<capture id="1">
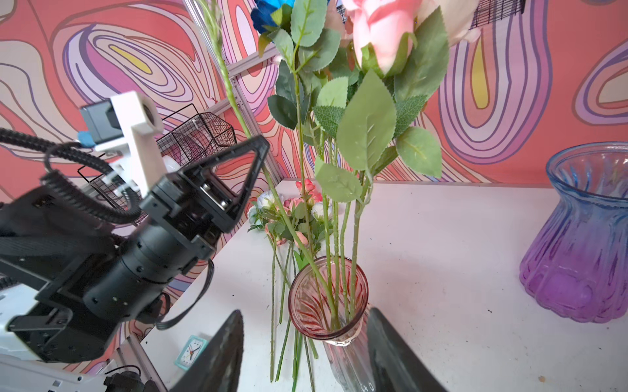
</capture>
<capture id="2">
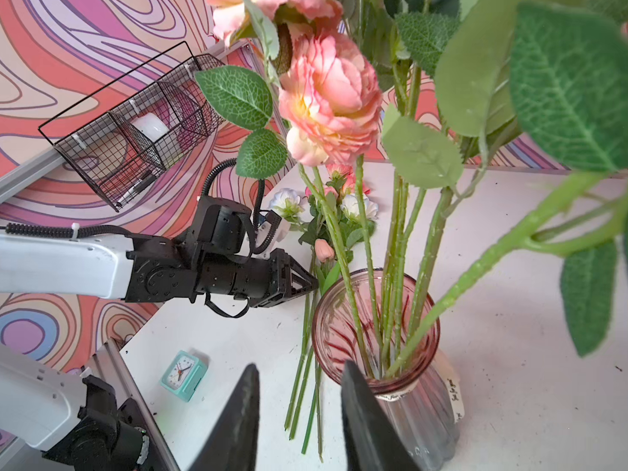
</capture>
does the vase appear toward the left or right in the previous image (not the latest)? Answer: right
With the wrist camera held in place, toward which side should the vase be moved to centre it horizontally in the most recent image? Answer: left
